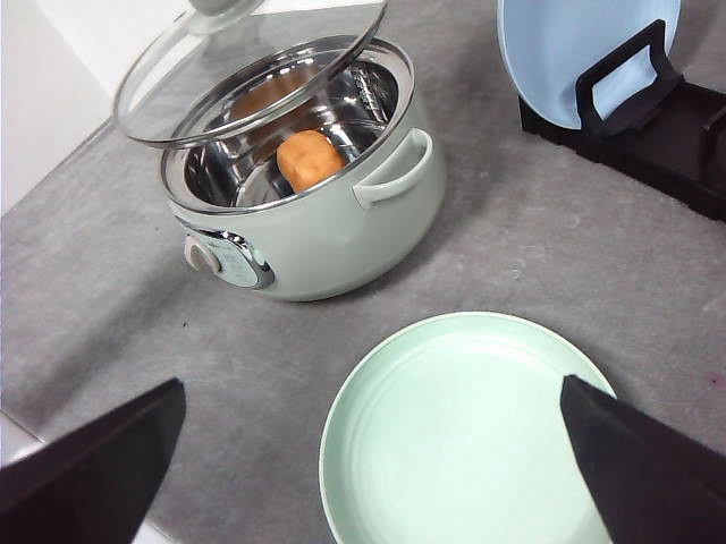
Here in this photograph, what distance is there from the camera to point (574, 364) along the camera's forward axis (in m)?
0.347

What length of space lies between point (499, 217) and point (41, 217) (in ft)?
2.178

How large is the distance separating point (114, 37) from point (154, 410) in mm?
1514

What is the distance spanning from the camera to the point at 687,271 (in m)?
0.385

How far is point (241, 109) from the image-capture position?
51.4cm

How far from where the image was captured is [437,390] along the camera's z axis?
1.245ft

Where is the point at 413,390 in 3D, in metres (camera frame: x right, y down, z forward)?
(0.030, 0.090, 0.385)

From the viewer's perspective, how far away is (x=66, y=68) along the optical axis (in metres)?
1.423

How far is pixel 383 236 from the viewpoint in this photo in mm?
416

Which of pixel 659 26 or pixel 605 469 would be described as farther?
pixel 659 26

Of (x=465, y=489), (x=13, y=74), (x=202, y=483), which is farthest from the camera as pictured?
(x=13, y=74)

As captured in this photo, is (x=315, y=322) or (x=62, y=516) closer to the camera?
(x=62, y=516)

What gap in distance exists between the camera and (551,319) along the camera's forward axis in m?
0.396

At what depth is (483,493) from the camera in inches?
12.91

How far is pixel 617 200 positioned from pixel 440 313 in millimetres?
184

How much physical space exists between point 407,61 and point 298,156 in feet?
0.409

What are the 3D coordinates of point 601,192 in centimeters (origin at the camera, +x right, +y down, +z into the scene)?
(20.3, -7.0, 45.8)

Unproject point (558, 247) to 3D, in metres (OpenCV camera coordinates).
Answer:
(0.157, -0.020, 0.435)

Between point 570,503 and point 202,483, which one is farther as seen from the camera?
point 202,483

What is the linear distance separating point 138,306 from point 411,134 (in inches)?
14.06

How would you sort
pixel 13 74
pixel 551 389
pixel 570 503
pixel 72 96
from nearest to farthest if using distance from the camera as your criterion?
pixel 570 503, pixel 551 389, pixel 13 74, pixel 72 96

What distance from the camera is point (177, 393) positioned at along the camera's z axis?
0.105m

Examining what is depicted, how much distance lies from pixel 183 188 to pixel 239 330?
0.464ft
